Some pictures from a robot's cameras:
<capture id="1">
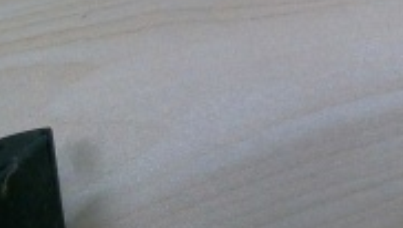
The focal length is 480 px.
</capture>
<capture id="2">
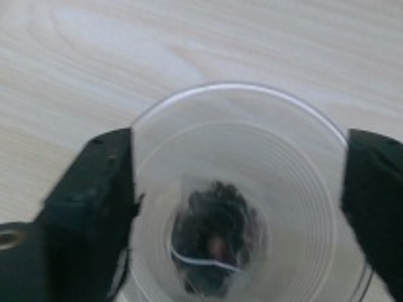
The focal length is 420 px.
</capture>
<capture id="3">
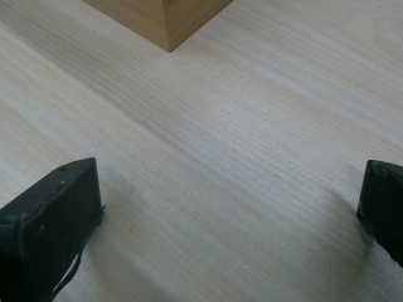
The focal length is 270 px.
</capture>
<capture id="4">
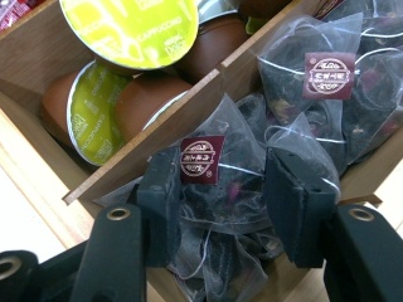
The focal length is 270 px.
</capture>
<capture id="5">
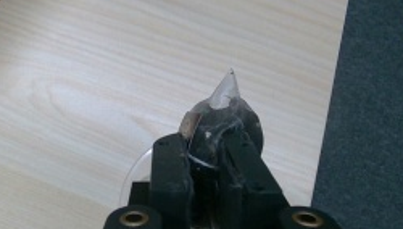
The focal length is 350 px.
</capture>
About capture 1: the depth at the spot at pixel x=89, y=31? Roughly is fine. The camera's distance to the spot at pixel x=89, y=31 comes out to 16 cm.
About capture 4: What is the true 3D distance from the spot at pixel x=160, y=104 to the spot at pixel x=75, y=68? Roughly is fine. From the spot at pixel x=160, y=104 to the spot at pixel x=75, y=68 it is 6 cm.
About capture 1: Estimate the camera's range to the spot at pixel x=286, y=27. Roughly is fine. The spot at pixel x=286, y=27 appears at a camera distance of 15 cm.
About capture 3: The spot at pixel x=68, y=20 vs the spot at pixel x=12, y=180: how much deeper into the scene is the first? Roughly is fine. From the viewpoint, the spot at pixel x=68, y=20 is farther than the spot at pixel x=12, y=180 by approximately 4 cm.
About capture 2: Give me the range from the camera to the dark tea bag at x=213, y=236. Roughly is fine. The dark tea bag at x=213, y=236 lies at roughly 16 cm from the camera.
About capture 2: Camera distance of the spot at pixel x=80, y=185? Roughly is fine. Looking through the camera, the spot at pixel x=80, y=185 is about 7 cm away.
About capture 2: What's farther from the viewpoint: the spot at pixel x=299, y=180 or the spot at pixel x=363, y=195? Measured from the camera, the farther of the spot at pixel x=299, y=180 and the spot at pixel x=363, y=195 is the spot at pixel x=299, y=180.
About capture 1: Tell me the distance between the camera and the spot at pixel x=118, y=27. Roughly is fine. The distance between the lens and the spot at pixel x=118, y=27 is 16 cm.
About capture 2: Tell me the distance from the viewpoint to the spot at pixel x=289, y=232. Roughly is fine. Looking through the camera, the spot at pixel x=289, y=232 is about 18 cm away.
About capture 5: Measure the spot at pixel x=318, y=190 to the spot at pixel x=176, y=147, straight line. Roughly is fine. From the spot at pixel x=318, y=190 to the spot at pixel x=176, y=147 it is 101 cm.
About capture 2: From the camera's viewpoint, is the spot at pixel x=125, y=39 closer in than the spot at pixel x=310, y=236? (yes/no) No
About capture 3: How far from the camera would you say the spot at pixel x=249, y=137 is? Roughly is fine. Measured from the camera, the spot at pixel x=249, y=137 is 11 cm away.
